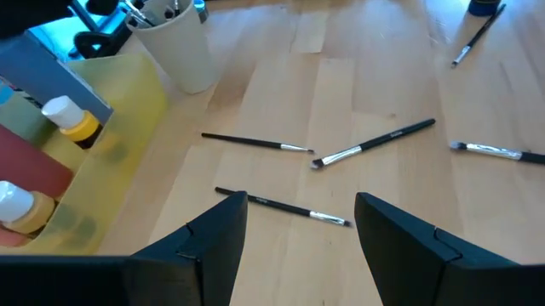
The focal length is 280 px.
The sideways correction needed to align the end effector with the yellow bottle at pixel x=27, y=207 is 8 inches left.
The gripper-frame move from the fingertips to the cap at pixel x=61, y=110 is 8 inches left, 0 inches up and 6 inches forward.
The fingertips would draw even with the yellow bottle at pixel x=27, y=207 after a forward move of 4 inches.
